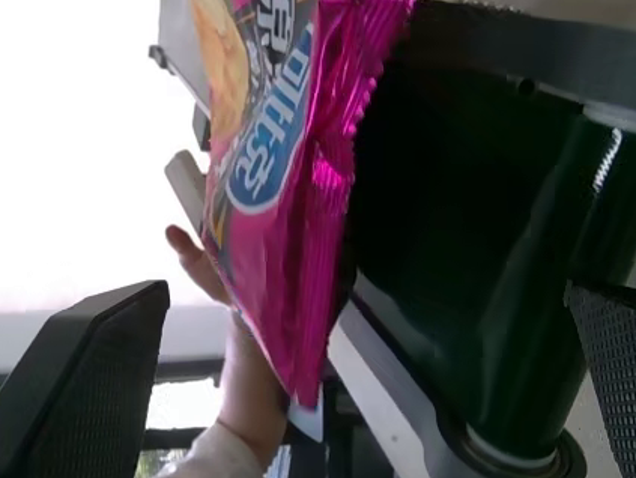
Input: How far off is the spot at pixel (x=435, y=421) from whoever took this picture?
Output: 0.131 m.
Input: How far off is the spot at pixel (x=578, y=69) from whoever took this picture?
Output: 0.094 m.
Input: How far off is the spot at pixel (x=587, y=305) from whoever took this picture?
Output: 0.096 m.
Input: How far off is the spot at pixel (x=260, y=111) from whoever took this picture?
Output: 0.141 m.
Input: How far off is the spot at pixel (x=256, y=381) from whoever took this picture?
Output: 0.750 m.
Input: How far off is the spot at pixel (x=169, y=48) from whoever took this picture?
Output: 0.567 m.
